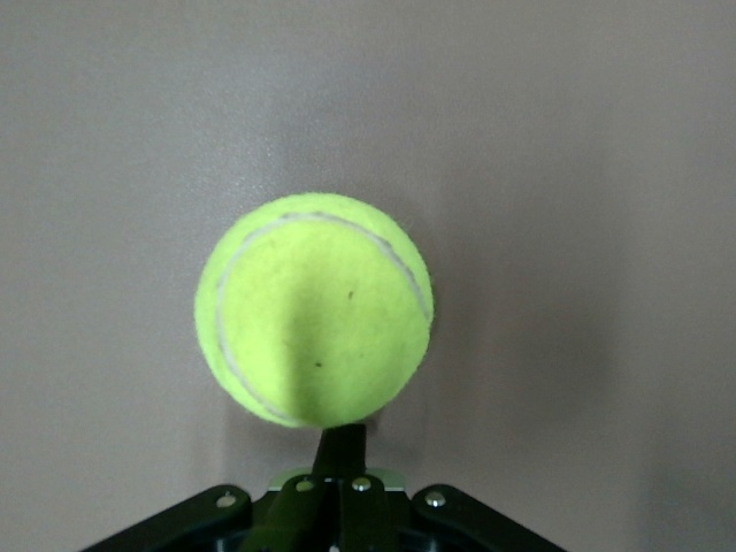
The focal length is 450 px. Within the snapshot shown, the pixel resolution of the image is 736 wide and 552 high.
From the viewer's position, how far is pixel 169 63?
0.14 m

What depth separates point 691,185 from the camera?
152 millimetres

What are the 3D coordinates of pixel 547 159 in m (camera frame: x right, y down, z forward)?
(0.060, -0.041, 0.150)

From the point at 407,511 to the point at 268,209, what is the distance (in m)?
0.08

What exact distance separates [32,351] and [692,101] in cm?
23.9

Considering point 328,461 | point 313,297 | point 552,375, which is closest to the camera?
point 313,297

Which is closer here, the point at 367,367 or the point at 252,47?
the point at 367,367

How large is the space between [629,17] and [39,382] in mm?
234

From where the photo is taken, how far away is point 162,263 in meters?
0.15

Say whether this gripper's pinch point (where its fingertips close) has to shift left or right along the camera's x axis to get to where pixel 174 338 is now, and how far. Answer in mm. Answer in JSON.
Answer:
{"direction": "left", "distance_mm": 57}

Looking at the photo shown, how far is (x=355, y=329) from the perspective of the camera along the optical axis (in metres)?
0.10

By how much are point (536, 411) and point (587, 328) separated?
0.03 m

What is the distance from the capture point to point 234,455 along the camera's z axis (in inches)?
6.05

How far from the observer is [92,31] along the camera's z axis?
0.14 m

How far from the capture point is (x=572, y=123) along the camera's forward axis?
0.490ft

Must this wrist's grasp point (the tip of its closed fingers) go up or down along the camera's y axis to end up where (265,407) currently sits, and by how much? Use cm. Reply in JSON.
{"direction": "up", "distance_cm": 3.1}

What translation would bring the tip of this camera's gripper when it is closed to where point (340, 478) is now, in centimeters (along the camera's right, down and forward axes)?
(0.2, -0.7, -3.9)

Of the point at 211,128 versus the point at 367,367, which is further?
the point at 211,128

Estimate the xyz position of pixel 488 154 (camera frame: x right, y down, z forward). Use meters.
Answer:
(0.039, -0.042, 0.149)

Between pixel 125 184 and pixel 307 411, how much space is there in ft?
0.33

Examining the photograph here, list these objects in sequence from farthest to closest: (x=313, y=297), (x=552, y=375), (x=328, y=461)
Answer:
(x=552, y=375) > (x=328, y=461) > (x=313, y=297)

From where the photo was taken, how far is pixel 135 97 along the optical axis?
0.476 feet

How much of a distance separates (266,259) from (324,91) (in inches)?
2.86

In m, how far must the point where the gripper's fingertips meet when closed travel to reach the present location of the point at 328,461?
0.03

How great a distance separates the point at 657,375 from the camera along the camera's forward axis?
156 millimetres

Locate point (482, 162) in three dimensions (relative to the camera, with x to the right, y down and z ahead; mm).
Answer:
(37, -40, 150)

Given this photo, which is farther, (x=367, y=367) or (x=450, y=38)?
(x=450, y=38)
